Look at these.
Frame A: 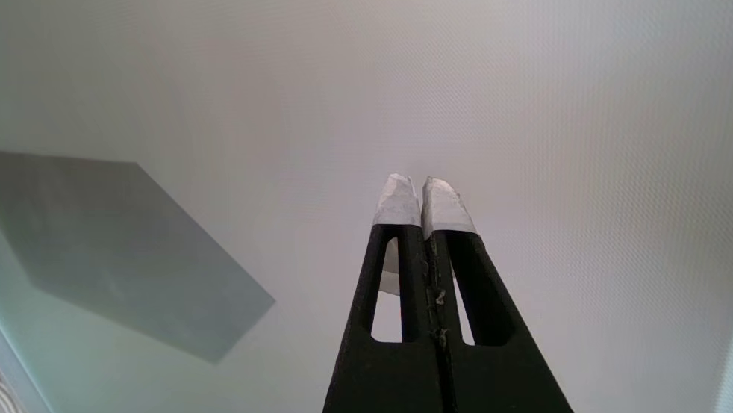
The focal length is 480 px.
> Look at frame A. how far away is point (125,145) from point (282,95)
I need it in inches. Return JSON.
{"answer_in": 4.8}
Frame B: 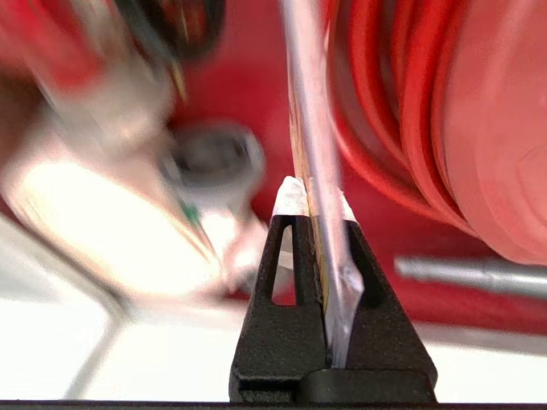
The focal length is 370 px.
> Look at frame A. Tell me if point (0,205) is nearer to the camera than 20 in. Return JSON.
{"answer": true}
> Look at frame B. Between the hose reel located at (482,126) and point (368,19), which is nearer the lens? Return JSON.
{"answer": "hose reel located at (482,126)"}
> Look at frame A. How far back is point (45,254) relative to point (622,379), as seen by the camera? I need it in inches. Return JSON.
{"answer_in": 5.3}
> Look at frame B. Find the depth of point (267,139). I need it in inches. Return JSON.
{"answer_in": 16.0}
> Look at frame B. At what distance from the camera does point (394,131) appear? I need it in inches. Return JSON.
{"answer_in": 11.2}
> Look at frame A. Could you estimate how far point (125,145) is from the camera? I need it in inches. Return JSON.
{"answer_in": 12.1}
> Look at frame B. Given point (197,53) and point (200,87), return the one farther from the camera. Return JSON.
{"answer": "point (200,87)"}
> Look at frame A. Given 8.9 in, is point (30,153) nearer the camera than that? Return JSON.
{"answer": false}
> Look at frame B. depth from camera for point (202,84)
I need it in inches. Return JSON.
{"answer_in": 14.4}
